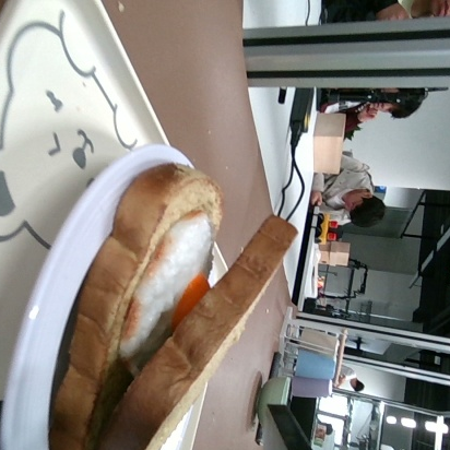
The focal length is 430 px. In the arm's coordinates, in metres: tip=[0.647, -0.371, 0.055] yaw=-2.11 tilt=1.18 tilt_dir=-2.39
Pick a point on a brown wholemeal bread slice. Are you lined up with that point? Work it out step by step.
Brown wholemeal bread slice: at (158, 398)
Where the gripper would land if it went straight down: (132, 424)
Gap right in the image ~ 0.009 m
Gap up in the image ~ 0.009 m
Image right, in the arm's axes = (cos(yaw), sin(yaw)) = (cos(-2.11), sin(-2.11)) = (-0.513, -0.858)
Image up, in the arm's axes = (-sin(yaw), cos(yaw)) = (0.858, -0.513)
Move = gap right * image right + gap up * image up = 0.009 * (-0.513, -0.858) + 0.009 * (0.858, -0.513) = (0.003, -0.012) m
Goal = tip + move = (0.647, -0.371) + (0.003, -0.012) = (0.650, -0.383) m
Distance to move = sqrt(0.003**2 + (-0.012)**2) = 0.012 m
Lined up (within 0.02 m)? 0.012 < 0.02, so yes
